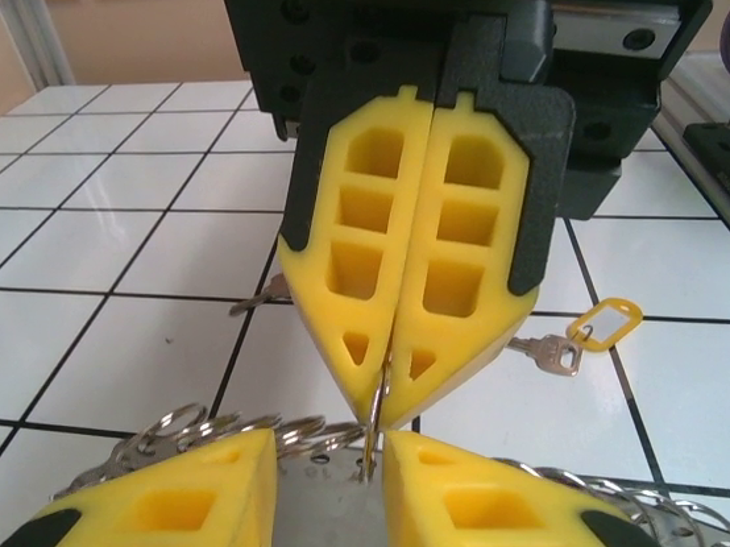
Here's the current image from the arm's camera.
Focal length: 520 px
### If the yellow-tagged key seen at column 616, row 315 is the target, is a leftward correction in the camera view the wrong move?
yes

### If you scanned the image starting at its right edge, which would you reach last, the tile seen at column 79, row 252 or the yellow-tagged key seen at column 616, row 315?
the tile

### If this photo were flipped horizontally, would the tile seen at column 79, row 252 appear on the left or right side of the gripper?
right

